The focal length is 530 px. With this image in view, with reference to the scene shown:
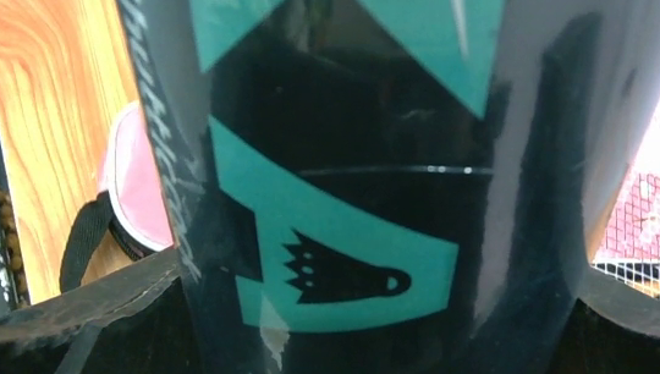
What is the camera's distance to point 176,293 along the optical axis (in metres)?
0.095

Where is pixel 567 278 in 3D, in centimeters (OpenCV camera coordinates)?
(3.3, 1.3, 7.0)

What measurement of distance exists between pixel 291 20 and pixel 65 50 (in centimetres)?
32.1

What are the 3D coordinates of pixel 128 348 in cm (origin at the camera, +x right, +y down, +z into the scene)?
(-2.9, 2.3, 8.1)

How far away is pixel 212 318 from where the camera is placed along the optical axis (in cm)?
7.8

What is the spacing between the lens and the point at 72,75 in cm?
32.0

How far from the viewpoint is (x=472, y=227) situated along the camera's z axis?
0.058m

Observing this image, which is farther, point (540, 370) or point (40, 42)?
point (40, 42)

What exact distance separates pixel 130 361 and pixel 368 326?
0.123 ft

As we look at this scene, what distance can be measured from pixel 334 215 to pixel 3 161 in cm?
29.3

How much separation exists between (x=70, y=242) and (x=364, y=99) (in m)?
0.261

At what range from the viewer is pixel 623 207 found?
16.09 inches

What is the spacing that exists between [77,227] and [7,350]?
0.238m

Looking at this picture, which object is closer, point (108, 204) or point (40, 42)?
point (108, 204)

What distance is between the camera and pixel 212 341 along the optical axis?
3.26 inches

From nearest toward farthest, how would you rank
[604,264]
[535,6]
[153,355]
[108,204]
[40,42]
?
1. [535,6]
2. [153,355]
3. [108,204]
4. [40,42]
5. [604,264]

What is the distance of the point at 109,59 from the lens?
12.96 inches

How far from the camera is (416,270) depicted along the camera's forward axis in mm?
61

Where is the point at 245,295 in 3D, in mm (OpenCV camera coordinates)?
(-10, 14, 69)

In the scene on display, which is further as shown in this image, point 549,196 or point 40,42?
point 40,42

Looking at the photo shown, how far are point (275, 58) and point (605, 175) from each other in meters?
0.042

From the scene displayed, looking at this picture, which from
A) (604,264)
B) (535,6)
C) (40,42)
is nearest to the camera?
(535,6)

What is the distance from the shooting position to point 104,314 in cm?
8.2
